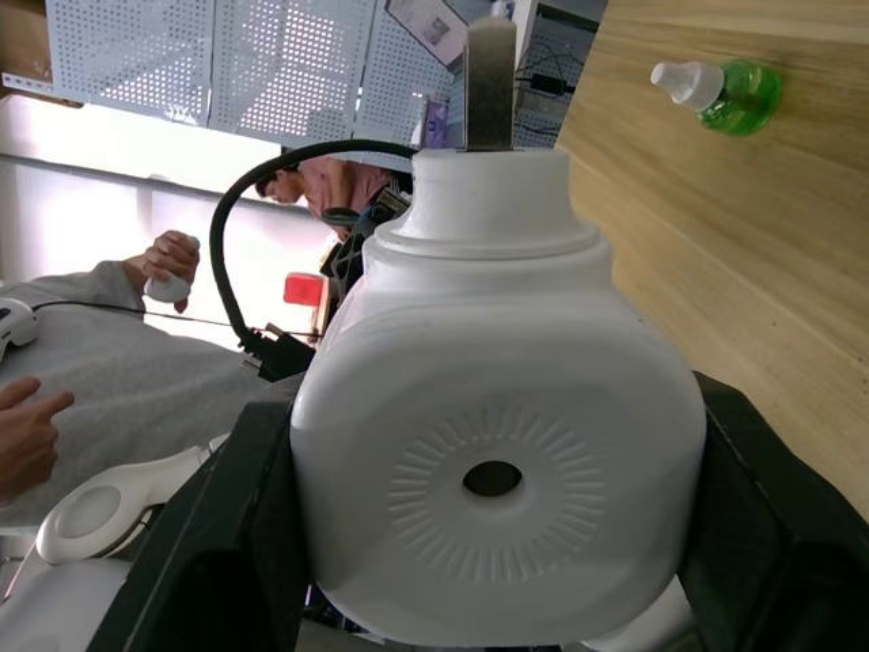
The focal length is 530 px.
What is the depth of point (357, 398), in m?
0.066
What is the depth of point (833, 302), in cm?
27.4
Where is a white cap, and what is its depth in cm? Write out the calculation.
Pixel: (691, 83)
Edge pixels: (655, 68), (718, 93)
Span in pixels = √((718 − 655)² + (93 − 68)²) = 68 px
Actual span ≈ 4.3 cm
Depth = focal length × actual span ÷ span in pixels = 530 × 4.3 ÷ 68 = 33.5 cm
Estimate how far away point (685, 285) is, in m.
0.389
